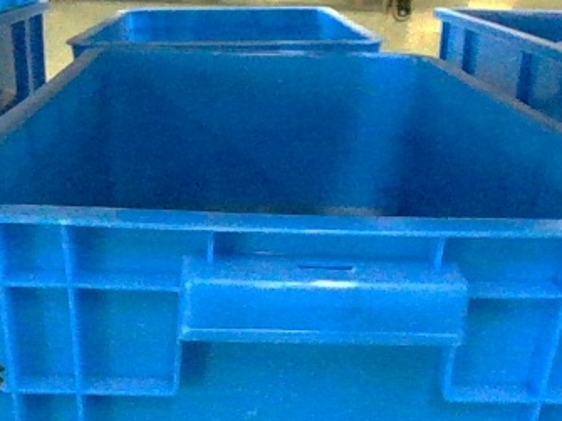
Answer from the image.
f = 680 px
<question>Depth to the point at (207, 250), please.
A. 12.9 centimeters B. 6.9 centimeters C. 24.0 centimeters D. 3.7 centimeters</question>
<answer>C</answer>
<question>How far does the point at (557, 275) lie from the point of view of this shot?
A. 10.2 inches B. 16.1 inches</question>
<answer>A</answer>
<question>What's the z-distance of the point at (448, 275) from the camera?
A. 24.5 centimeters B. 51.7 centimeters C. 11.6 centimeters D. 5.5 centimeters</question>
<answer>A</answer>
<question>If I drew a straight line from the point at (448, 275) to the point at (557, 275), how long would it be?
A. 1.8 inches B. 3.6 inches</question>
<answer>A</answer>
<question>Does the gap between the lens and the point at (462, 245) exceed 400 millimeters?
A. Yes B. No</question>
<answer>B</answer>
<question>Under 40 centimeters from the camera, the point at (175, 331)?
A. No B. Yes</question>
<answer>B</answer>
